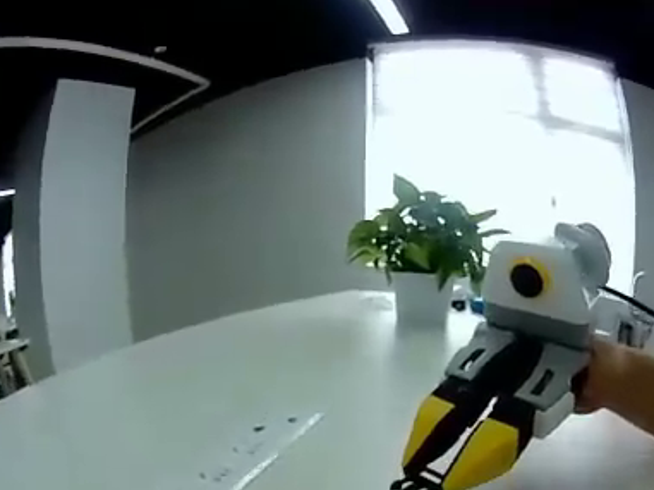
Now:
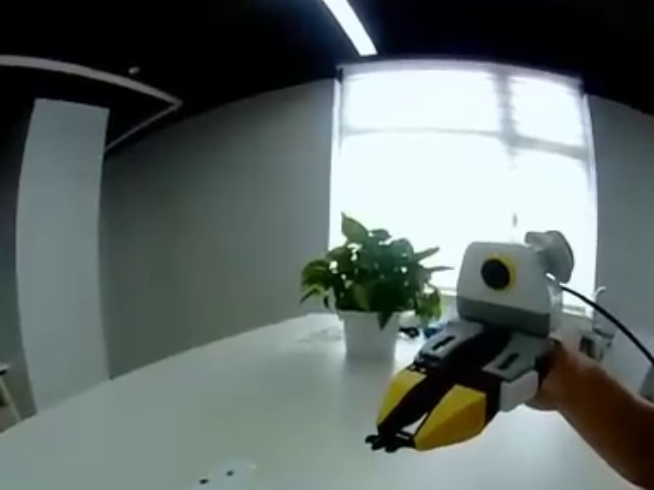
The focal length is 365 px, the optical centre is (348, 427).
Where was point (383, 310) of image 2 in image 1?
[442, 271]
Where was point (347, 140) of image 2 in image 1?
[381, 118]
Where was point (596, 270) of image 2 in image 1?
[635, 254]
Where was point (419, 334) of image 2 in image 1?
[466, 308]
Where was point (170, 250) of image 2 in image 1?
[200, 229]
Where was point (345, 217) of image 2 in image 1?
[398, 177]
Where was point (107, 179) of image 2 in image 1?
[133, 160]
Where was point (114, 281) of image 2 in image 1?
[141, 261]
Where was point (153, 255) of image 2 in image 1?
[182, 234]
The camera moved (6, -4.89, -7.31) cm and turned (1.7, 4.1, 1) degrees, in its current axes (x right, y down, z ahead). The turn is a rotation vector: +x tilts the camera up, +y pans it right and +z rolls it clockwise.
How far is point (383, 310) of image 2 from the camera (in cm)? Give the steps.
In image 1: (442, 271)
Lens distortion: too large to triangulate
Estimated depth ≈ 80.9 cm
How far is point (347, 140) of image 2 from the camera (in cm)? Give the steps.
In image 1: (381, 118)
Lens distortion: too large to triangulate
Estimated depth ≈ 191.5 cm
